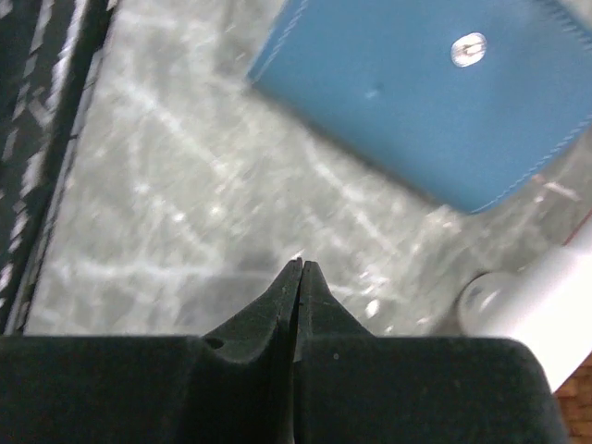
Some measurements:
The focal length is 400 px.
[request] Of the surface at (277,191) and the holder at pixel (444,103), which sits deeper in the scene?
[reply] The surface at (277,191).
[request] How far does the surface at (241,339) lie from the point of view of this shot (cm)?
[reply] About 7.8 centimetres.
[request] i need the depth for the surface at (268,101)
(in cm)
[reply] About 15.0 centimetres.
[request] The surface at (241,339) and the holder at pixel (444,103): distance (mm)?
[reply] About 98 millimetres.
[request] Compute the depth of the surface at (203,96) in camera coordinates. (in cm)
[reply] About 14.5 centimetres.
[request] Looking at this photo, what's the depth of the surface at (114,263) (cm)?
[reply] About 15.5 centimetres.
